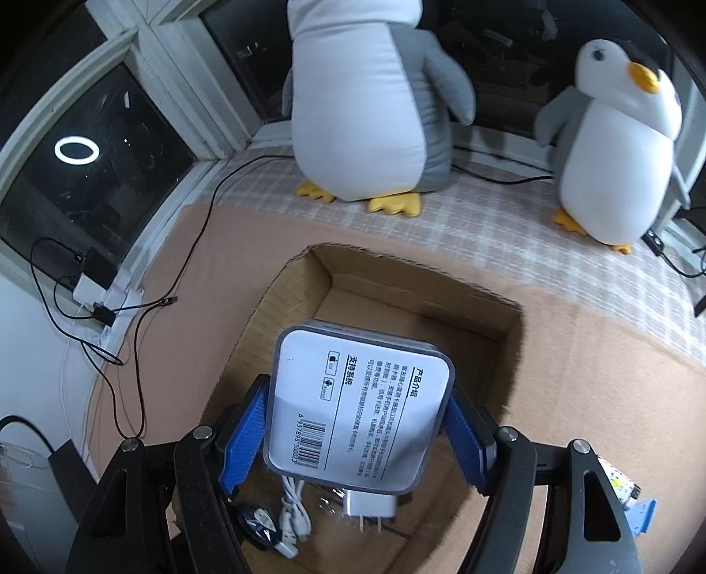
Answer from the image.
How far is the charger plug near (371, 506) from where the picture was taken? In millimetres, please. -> The charger plug near (371, 506) sits about 145 millimetres away.
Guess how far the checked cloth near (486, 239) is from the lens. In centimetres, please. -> 23.5 centimetres or so.
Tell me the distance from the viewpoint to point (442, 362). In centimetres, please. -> Around 9.3 centimetres.
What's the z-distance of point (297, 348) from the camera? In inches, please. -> Looks like 3.7 inches.
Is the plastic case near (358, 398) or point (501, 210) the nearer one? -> The plastic case near (358, 398), I think.
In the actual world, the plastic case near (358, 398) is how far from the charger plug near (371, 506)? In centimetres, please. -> Somewhere around 11.2 centimetres.
